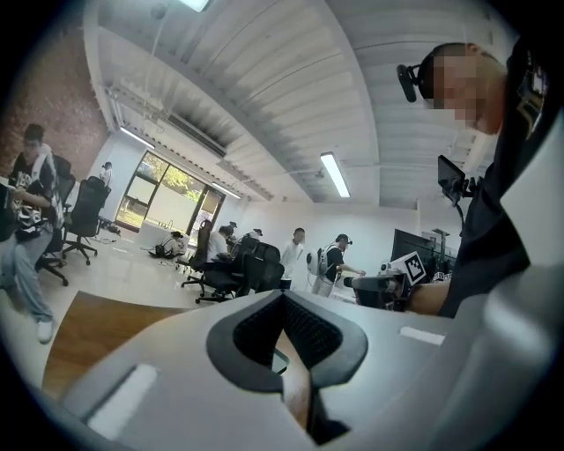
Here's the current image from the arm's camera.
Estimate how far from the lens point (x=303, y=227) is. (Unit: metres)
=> About 3.671 metres from the camera.
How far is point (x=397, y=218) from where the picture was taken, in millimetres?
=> 2364 millimetres.
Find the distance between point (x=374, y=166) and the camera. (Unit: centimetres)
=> The camera is 167.6 centimetres from point (x=374, y=166).
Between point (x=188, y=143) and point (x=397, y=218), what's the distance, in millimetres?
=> 4806 millimetres or so.
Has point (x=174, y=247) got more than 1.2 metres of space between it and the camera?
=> yes
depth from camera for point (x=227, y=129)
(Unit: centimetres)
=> 212.7 centimetres from the camera.
